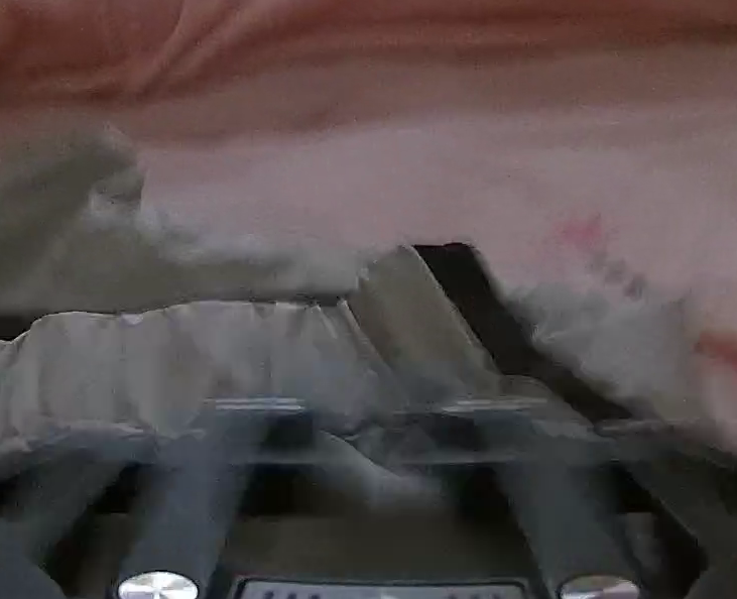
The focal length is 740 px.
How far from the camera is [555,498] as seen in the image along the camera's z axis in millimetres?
75

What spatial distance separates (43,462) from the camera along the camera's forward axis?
0.080 meters

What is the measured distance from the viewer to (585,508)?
2.86 inches

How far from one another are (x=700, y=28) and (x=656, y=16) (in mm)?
45

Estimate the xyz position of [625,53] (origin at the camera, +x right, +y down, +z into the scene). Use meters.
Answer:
(0.212, -0.197, 0.569)

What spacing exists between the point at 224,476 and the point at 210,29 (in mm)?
551

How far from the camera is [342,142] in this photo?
424mm

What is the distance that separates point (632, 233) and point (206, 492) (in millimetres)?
277

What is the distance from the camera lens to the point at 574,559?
0.064 metres

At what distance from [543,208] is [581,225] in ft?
0.070

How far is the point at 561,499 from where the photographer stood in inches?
2.93

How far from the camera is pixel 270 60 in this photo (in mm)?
573

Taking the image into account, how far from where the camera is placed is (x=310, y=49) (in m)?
0.577

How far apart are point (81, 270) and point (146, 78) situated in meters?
0.322

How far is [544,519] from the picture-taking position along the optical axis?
2.80 inches

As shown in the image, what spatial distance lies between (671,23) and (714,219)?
1.148 ft

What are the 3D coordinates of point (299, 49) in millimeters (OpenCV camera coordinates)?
(-55, -198, 576)

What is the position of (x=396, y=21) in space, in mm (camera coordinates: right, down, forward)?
(23, -225, 585)
